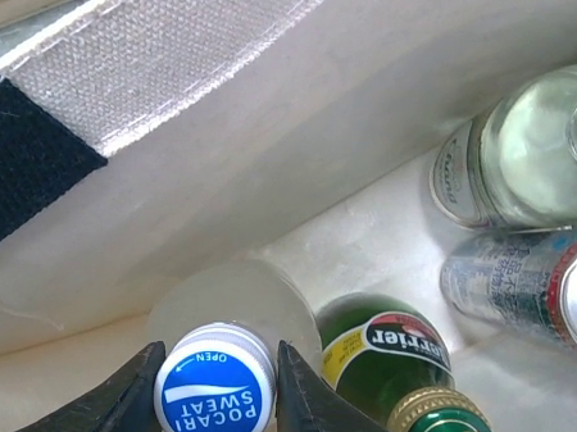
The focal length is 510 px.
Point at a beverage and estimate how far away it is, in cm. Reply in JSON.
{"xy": [549, 159], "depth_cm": 18.7}
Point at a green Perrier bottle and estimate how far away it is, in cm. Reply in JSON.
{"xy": [386, 362], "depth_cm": 18.5}
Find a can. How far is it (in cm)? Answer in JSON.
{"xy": [563, 287], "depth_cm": 18.6}
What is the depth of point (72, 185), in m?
0.092
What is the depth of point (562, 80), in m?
0.187
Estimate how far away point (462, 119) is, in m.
0.260
